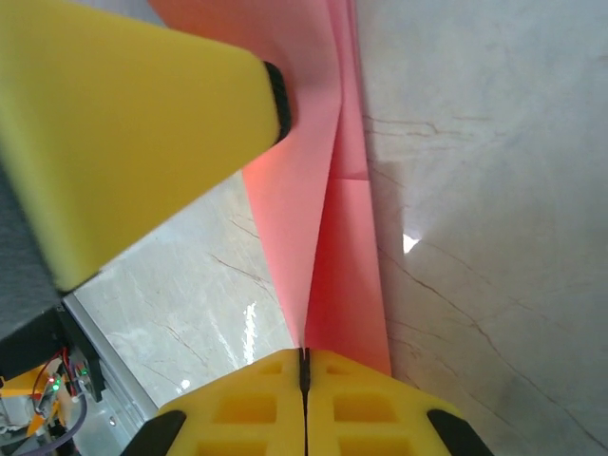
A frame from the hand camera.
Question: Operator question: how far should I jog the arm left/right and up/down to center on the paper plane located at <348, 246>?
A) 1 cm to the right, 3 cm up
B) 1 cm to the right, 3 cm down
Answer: A

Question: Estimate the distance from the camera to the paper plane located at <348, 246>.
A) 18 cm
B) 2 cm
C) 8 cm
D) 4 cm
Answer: C

